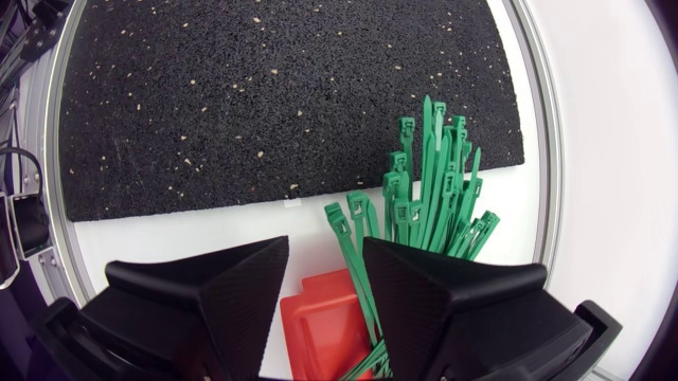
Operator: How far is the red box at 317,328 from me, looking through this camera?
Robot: 22.2 cm
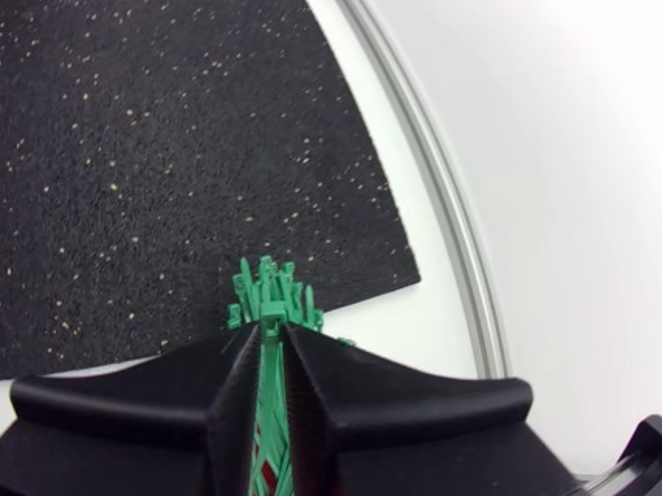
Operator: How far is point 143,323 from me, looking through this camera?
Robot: 27.7 cm
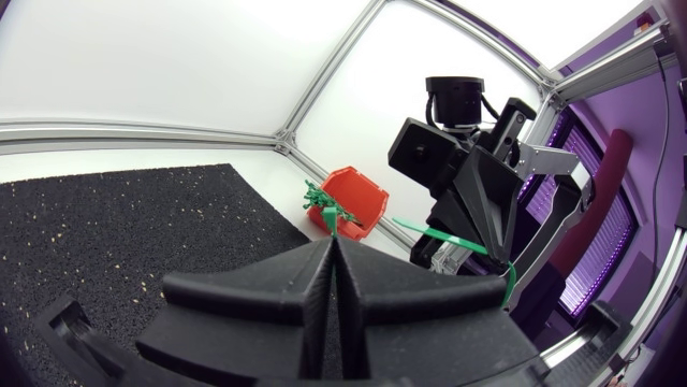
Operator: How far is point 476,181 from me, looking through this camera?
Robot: 13.2 cm
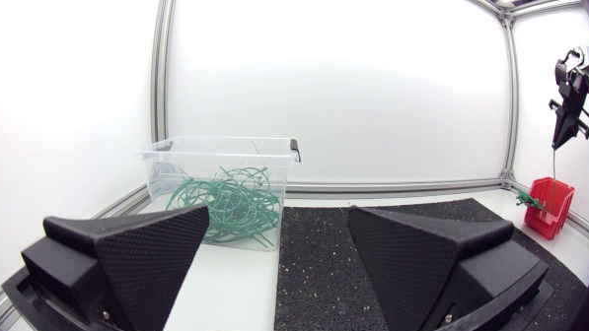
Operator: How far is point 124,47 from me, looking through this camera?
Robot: 36.2 cm
